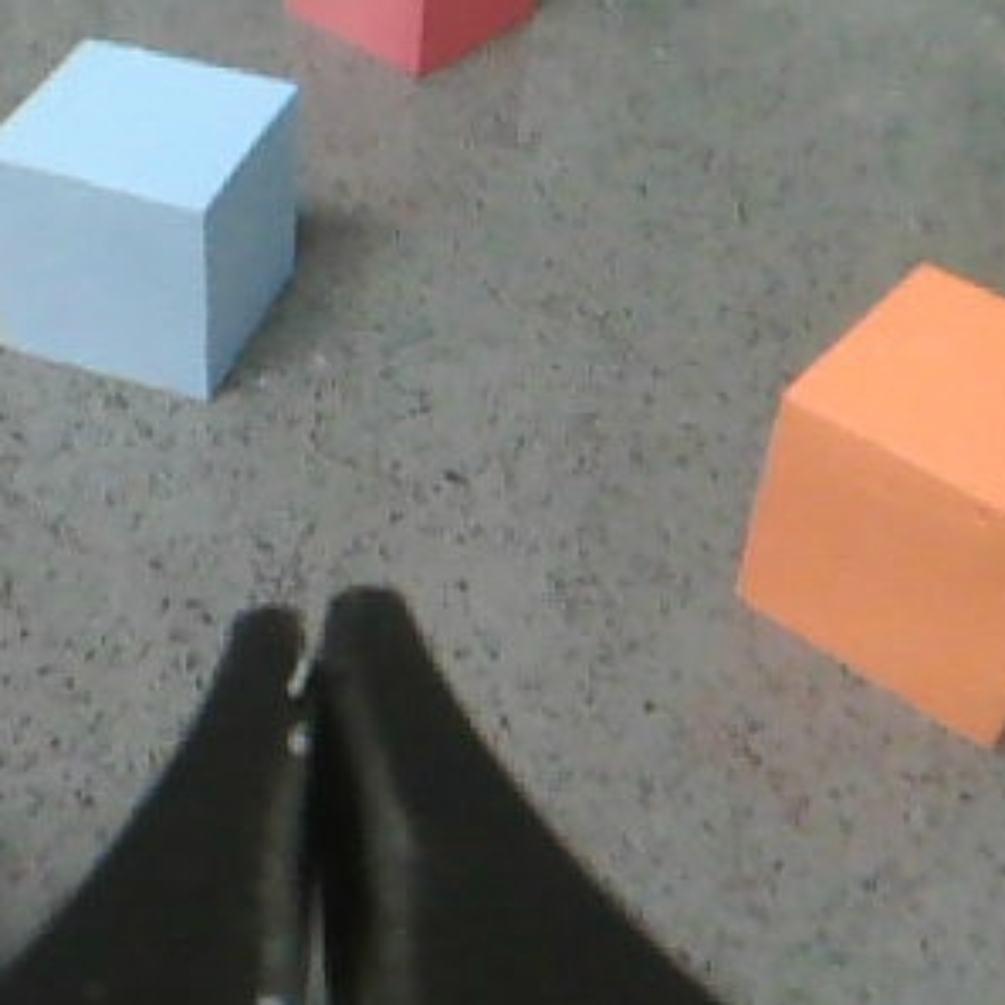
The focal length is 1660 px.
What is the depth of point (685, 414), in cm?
41.4
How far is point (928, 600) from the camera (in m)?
0.329
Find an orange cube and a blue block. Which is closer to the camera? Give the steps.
Orange cube: at (969, 455), depth ≈ 31.8 cm
Blue block: at (140, 174), depth ≈ 38.7 cm
Comparison: 31.8 < 38.7
Closer: orange cube
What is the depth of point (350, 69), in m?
0.536
